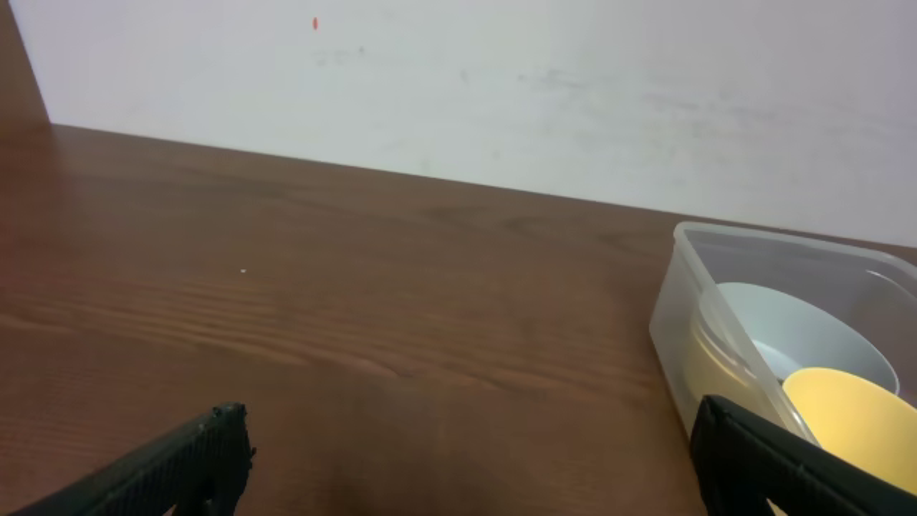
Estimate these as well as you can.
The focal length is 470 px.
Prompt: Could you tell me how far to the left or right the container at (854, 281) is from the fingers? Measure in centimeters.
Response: 31.9cm right

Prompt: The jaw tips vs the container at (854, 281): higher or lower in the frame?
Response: lower

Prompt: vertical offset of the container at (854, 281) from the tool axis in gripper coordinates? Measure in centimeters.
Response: 10.9cm down

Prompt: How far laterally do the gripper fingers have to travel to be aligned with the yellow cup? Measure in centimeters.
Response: 20.7cm right

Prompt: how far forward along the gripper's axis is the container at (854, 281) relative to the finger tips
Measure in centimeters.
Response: about 25.9cm

